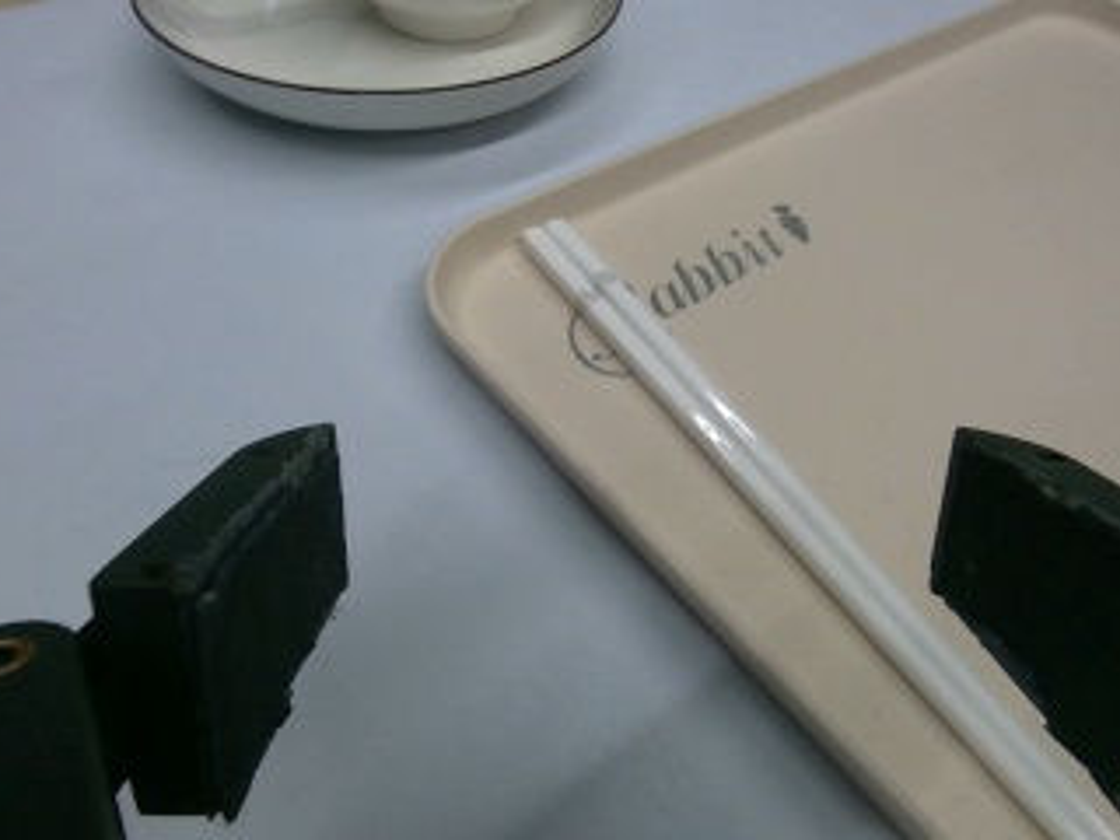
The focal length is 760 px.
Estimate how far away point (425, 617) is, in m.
0.166
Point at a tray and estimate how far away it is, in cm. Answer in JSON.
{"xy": [985, 236], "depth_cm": 25.9}
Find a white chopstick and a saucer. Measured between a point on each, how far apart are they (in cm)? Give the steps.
White chopstick: at (761, 477), depth ≈ 19.1 cm
Saucer: at (309, 61), depth ≈ 29.4 cm
Difference across the image ≈ 21.5 cm
Depth difference = 29.4 − 19.1 = 10.3 cm
Total distance = √(difference across the image² + depth difference²) = √(21.5² + 10.3²) = 23.8 cm
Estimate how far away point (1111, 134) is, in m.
0.307
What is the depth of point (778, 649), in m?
0.164
